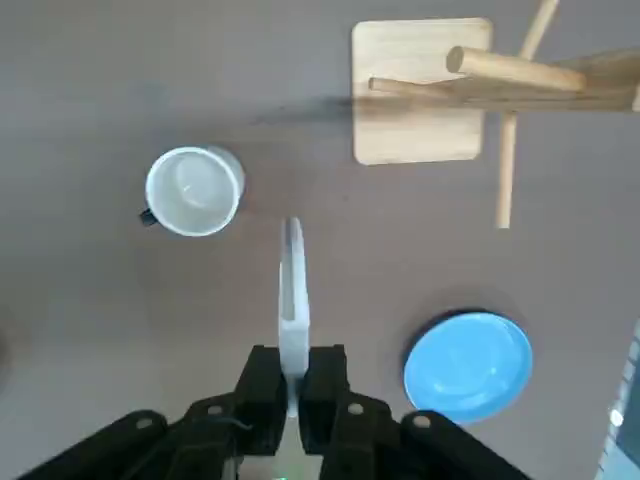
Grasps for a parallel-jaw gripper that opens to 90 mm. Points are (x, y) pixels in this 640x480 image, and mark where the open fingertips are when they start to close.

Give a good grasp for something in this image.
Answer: [[177, 141], [197, 194]]

